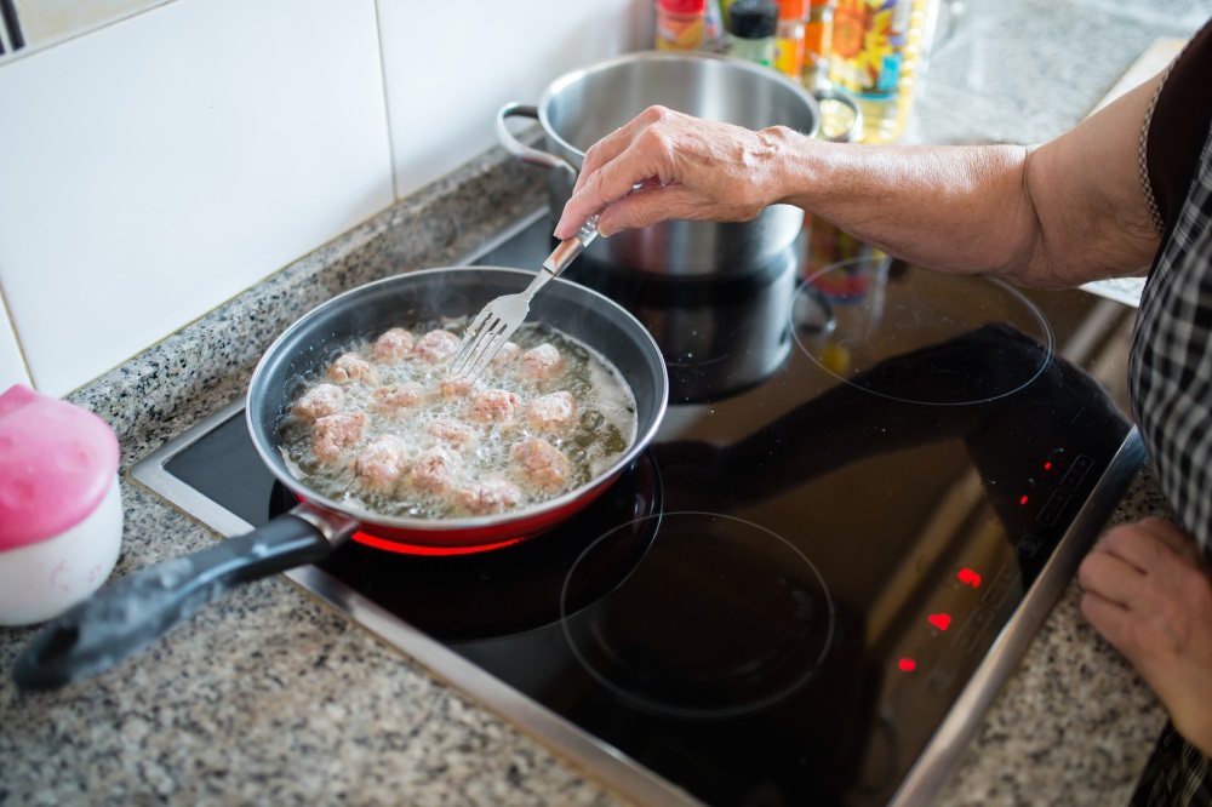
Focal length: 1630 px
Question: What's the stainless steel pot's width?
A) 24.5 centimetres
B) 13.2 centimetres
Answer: A

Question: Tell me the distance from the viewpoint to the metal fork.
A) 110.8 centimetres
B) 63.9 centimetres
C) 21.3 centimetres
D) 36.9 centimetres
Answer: A

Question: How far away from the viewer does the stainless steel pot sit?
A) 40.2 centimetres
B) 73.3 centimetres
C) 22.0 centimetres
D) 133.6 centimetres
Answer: D

